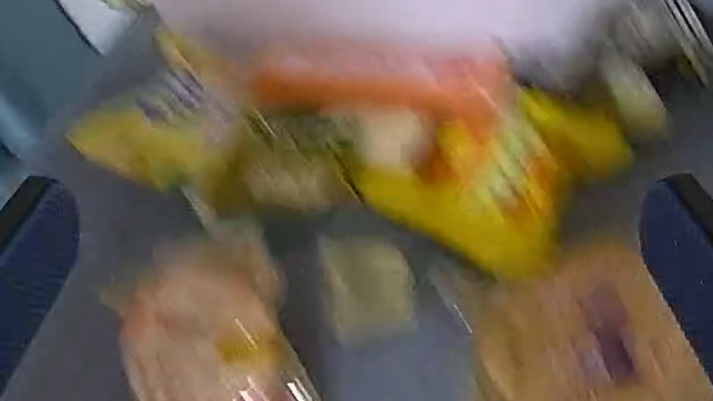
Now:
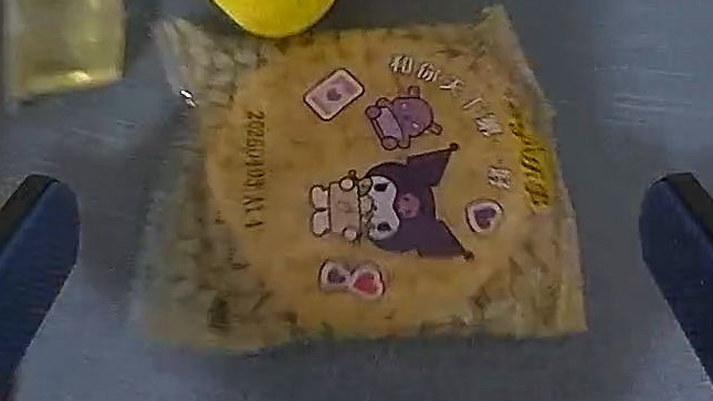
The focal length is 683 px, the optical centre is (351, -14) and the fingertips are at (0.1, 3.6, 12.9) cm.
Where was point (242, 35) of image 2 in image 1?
[492, 275]
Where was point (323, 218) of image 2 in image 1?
[562, 381]
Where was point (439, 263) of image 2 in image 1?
[635, 392]
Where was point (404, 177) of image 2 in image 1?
[609, 346]
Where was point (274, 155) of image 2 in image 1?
[527, 348]
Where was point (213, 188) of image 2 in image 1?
[492, 376]
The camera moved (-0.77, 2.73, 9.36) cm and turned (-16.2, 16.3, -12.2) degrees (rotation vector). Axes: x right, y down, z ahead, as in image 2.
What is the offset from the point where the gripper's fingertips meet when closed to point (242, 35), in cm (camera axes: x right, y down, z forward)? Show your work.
Match in image 1: (492, 275)
Lens distortion: too large to triangulate
Depth ≈ 18.0 cm
Right of the camera = (x - centre x) × depth / focal length = (242 - 351) × 18.0 / 683 = -2.9 cm
Down from the camera = (y - centre y) × depth / focal length = (35 - (-14)) × 18.0 / 683 = 1.3 cm
From the fingertips = (right, down, depth) - fingertips = (-2.9, 1.3, 18.0) - (0.1, 3.6, 12.9) = (-3.0, -2.3, 5.1) cm
Would the fingertips close on that exact spot? no
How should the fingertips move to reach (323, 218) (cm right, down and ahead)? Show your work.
Match in image 1: (562, 381)
Lens distortion: too large to triangulate
Depth ≈ 14.1 cm
Right of the camera ≈ -0.6 cm
Down from the camera ≈ 5.0 cm
From the fingertips = (right, down, depth) - fingertips = (-0.6, 5.0, 14.1) - (0.1, 3.6, 12.9) = (-0.7, 1.4, 1.2) cm
Would the fingertips close on that exact spot? maybe
